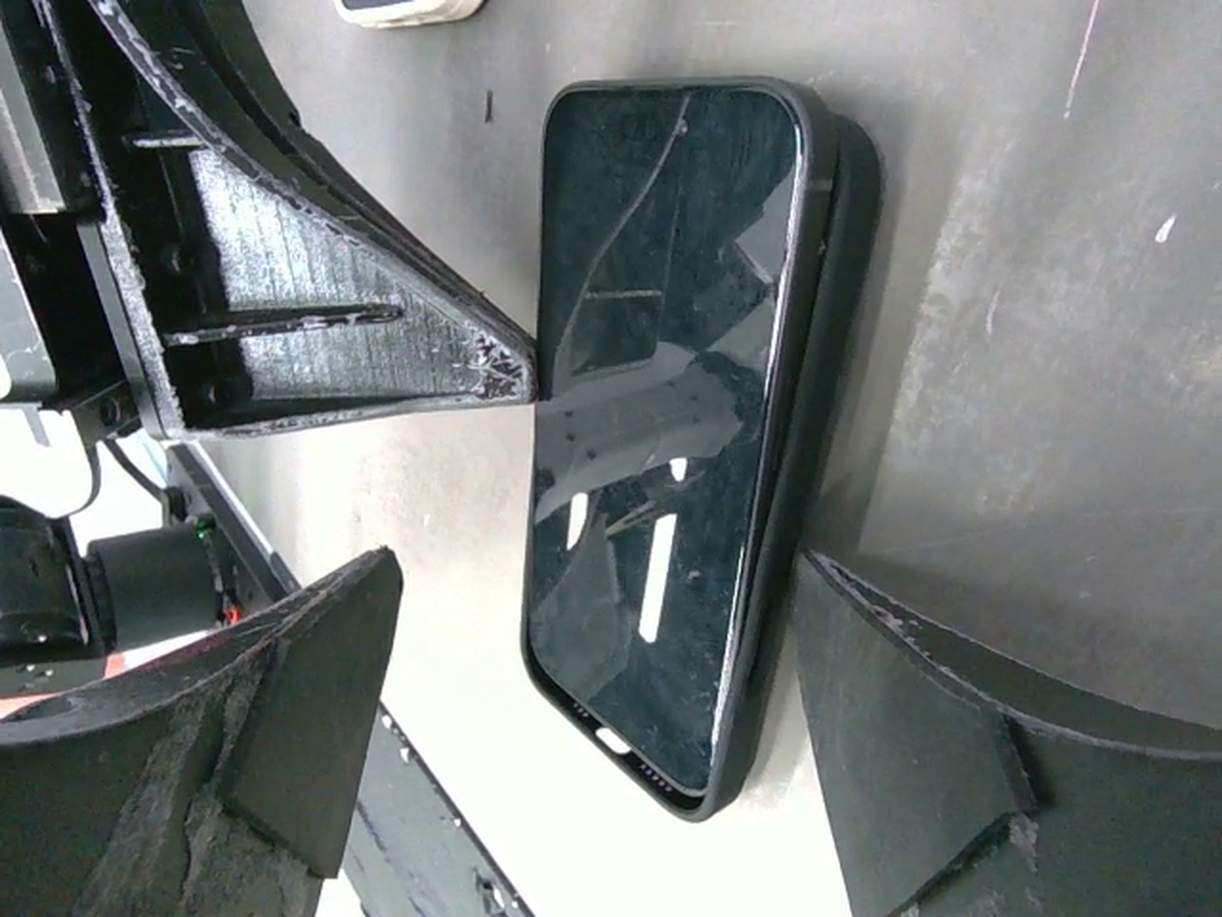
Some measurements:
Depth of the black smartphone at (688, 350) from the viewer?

The black smartphone at (688, 350) sits about 5.5 inches away.

